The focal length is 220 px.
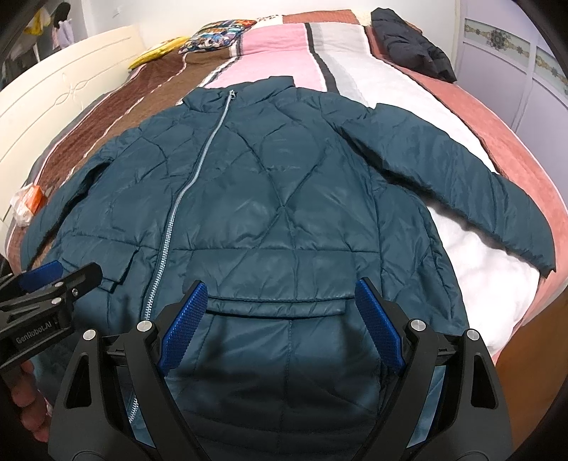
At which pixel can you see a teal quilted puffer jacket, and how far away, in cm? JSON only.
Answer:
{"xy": [269, 198], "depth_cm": 20.5}

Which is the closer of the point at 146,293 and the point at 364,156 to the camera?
the point at 146,293

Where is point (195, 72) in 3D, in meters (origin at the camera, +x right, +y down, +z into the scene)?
(-0.384, -0.674, 0.715)

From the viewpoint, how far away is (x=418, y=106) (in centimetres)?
36.4

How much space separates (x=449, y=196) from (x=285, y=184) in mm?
190

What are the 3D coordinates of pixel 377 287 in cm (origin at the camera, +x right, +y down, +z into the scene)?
(7.4, 4.8, 15.1)

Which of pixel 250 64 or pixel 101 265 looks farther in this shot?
pixel 250 64

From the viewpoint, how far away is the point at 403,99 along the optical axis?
1.252ft

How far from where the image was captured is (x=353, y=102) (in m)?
0.325

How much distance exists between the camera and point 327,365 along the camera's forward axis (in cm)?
12.2

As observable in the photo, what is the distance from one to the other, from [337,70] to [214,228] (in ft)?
2.045

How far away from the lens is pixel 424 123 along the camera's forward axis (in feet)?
0.823

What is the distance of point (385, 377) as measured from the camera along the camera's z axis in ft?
0.360

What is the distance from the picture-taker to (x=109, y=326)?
5.38 inches

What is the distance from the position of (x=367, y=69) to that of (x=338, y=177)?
61.2 cm

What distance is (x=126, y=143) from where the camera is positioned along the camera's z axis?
31.4 centimetres

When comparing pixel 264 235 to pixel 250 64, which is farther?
pixel 250 64

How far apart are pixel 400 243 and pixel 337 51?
3.653ft
